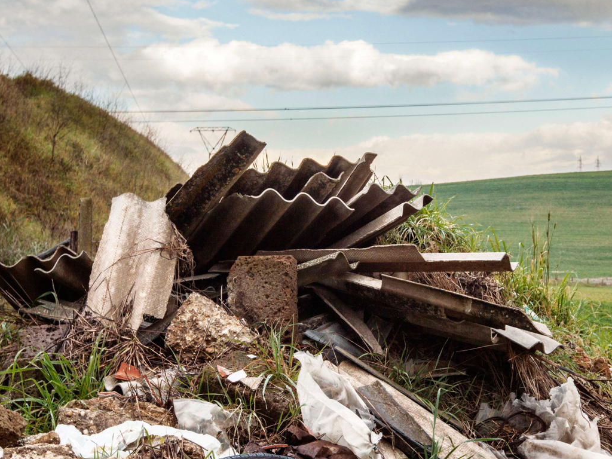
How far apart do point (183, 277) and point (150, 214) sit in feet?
2.11

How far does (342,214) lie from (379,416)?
2081 mm

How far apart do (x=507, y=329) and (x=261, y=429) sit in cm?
206

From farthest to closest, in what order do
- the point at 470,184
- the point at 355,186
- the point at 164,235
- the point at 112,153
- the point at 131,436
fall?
1. the point at 470,184
2. the point at 112,153
3. the point at 355,186
4. the point at 164,235
5. the point at 131,436

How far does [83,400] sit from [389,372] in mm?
2038

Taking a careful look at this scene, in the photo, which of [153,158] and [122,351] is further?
[153,158]

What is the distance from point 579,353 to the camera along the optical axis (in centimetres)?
585

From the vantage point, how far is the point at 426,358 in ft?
16.2

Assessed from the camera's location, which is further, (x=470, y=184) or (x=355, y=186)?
(x=470, y=184)

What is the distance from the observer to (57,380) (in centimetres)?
406

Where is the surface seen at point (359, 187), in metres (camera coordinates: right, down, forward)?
(0.54, -0.41, 6.35)

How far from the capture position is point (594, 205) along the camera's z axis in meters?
38.5

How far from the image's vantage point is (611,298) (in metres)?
16.9

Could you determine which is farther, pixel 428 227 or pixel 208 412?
pixel 428 227

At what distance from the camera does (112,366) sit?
4246mm

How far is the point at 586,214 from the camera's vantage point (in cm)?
3708

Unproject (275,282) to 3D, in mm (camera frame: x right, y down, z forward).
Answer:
(-201, 379, 4610)

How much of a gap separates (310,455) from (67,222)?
1157cm

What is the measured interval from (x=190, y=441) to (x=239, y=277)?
63.1 inches

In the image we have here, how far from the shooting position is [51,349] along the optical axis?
450 cm

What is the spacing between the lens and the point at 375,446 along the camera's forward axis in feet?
11.3

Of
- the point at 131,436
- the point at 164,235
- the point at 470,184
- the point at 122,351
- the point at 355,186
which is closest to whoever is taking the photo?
the point at 131,436

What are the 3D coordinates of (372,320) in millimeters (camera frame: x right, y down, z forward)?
(529, 722, 5051)
